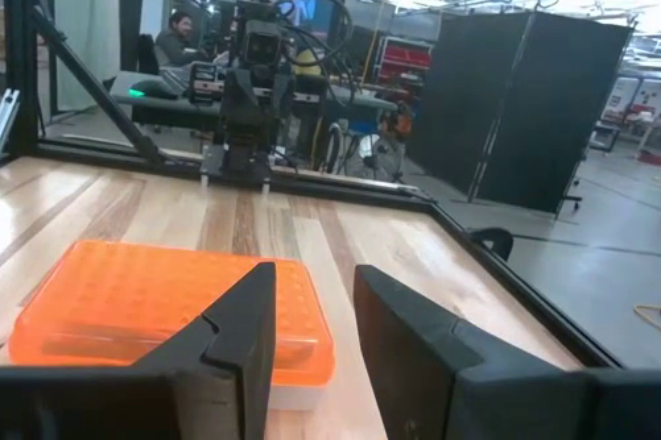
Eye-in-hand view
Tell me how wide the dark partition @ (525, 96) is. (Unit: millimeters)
1667 mm
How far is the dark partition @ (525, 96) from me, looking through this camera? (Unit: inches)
144.6 in
